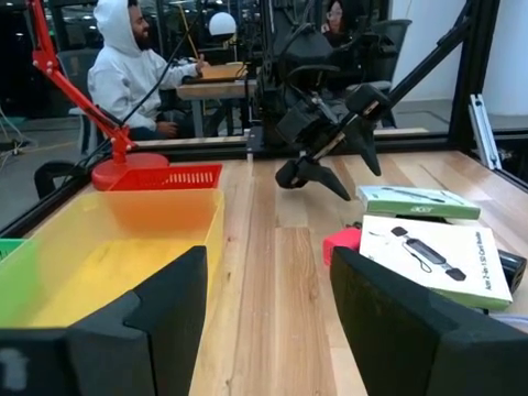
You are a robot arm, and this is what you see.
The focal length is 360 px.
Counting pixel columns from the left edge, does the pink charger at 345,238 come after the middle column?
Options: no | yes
yes
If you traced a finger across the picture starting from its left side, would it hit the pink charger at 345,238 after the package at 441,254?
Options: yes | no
no
